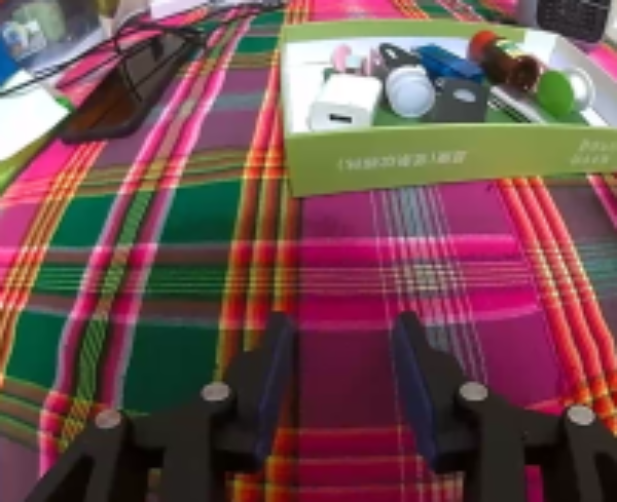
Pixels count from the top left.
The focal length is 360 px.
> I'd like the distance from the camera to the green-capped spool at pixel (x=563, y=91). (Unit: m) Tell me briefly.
The green-capped spool at pixel (x=563, y=91) sits about 0.177 meters away.
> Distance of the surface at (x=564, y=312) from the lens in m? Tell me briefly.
Approximately 0.120 meters.
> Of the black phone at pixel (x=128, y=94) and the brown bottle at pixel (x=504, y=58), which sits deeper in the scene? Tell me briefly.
The black phone is the farther one.
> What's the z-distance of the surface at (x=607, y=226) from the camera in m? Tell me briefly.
Somewhere near 0.142 meters.
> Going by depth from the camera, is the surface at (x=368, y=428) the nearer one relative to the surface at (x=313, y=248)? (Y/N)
Y
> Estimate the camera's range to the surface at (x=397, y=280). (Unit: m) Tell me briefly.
About 0.138 meters from the camera.
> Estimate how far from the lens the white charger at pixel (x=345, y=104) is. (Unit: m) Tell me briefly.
Roughly 0.173 meters from the viewpoint.
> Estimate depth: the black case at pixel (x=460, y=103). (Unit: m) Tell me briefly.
About 0.169 meters.
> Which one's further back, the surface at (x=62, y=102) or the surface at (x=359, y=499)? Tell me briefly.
Farther: the surface at (x=62, y=102)
